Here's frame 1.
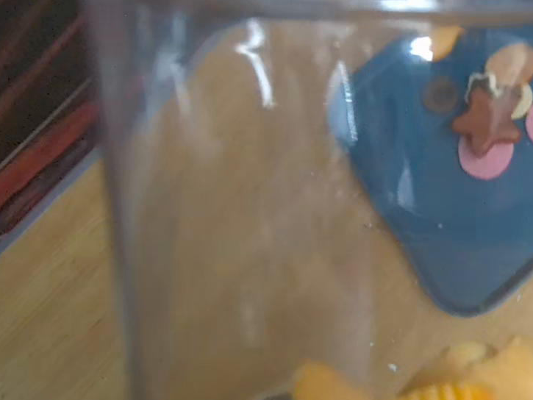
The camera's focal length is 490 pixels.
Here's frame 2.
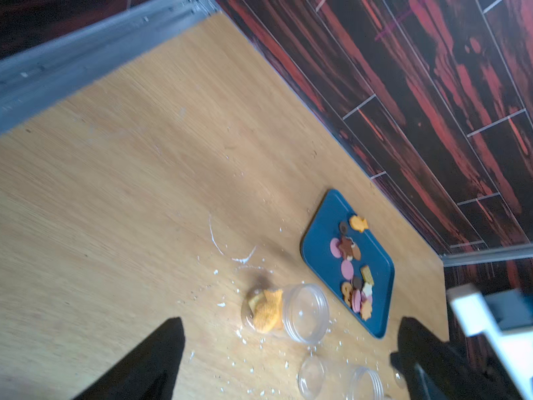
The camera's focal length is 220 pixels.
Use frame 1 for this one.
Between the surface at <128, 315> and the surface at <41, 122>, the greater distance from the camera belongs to the surface at <41, 122>.
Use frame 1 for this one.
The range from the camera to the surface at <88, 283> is 20.5 inches.
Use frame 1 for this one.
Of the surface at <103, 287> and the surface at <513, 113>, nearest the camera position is the surface at <513, 113>.
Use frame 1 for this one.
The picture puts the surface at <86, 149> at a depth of 22.8 inches.
